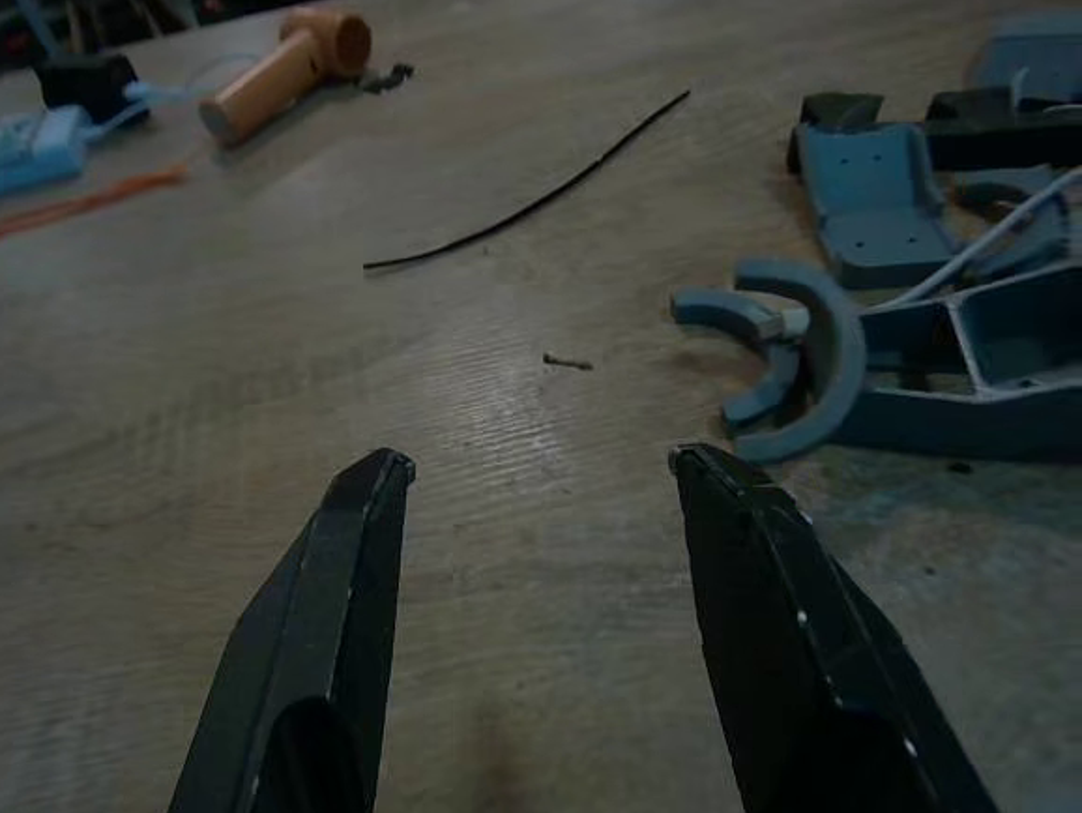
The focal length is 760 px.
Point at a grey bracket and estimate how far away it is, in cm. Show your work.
Position in the image: (877, 197)
Edge pixels: (816, 216), (935, 183)
Span in pixels = sqrt((935 - 816)^2 + (216 - 183)^2) = 123 px
Physical span: about 4.3 cm
Distance from the camera = focal length * physical span / span in pixels = 760 * 4.3 / 123 = 26.6 cm
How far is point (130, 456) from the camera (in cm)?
25.5
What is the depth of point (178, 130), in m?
0.442
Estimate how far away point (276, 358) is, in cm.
28.0
